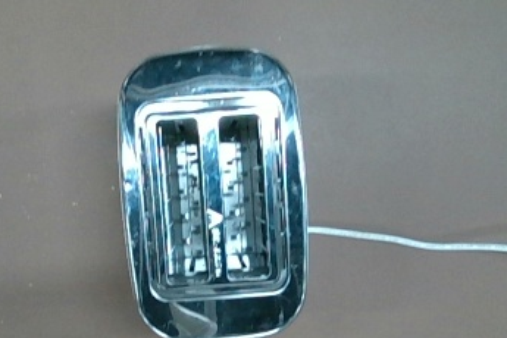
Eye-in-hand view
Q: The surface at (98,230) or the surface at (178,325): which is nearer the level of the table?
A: surface at (98,230)
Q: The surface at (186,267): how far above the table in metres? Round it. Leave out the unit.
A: 0.17
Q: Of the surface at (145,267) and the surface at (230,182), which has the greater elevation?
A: surface at (145,267)
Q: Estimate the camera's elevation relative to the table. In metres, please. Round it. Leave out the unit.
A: 0.65
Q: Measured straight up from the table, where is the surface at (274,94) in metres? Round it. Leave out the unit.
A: 0.18
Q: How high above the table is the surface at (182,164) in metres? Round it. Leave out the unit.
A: 0.16
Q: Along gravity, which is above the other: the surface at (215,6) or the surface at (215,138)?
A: surface at (215,138)
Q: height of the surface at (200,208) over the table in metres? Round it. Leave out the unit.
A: 0.17
